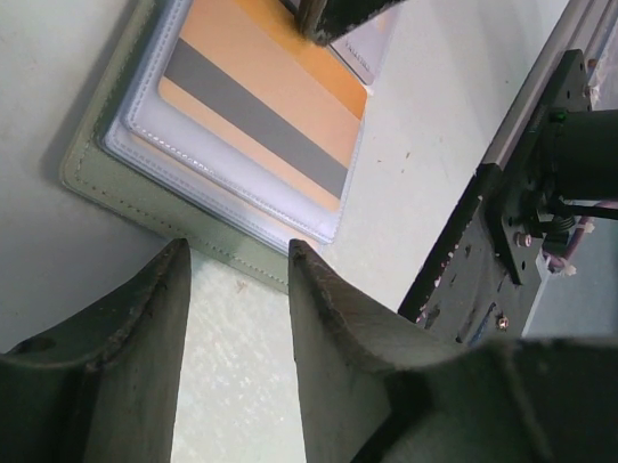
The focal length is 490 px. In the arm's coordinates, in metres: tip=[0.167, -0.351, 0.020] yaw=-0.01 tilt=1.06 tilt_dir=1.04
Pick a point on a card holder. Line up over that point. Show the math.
Card holder: at (98, 172)
Spot straight below the gripper: (210, 245)
Gap right in the picture ≈ -0.038 m
Gap up in the picture ≈ 0.023 m
Picture right, in the arm's axes = (cos(yaw), sin(yaw)) = (cos(-0.01), sin(-0.01)) = (1.000, -0.010)
Picture up, in the arm's axes = (-sin(yaw), cos(yaw)) = (0.010, 1.000)
Move = gap right × picture right + gap up × picture up = -0.038 × (1.000, -0.010) + 0.023 × (0.010, 1.000) = (-0.038, 0.023) m
Goal = tip + move = (0.167, -0.351) + (-0.038, 0.023) = (0.129, -0.328) m
Length of the move = √((-0.038)² + 0.023²) = 0.044 m
Lined up before the move (within 0.02 m)? 0.044 ≥ 0.02, so no
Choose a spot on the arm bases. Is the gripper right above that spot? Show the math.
Arm bases: at (496, 224)
Spot straight below the gripper: (210, 245)
Gap right in the picture ≈ 0.214 m
Gap up in the picture ≈ -0.007 m (measured in the arm's xy plane; from this camera angle, the point appears above the landing spot)
Picture right, in the arm's axes = (cos(yaw), sin(yaw)) = (cos(-0.01), sin(-0.01)) = (1.000, -0.010)
Picture up, in the arm's axes = (-sin(yaw), cos(yaw)) = (0.010, 1.000)
Move = gap right × picture right + gap up × picture up = 0.214 × (1.000, -0.010) + (-0.007) × (0.010, 1.000) = (0.214, -0.009) m
Goal = tip + move = (0.167, -0.351) + (0.214, -0.009) = (0.381, -0.360) m
Length of the move = √(0.214² + (-0.009)²) = 0.214 m
Lined up (within 0.02 m)? 0.214 ≥ 0.02, so no
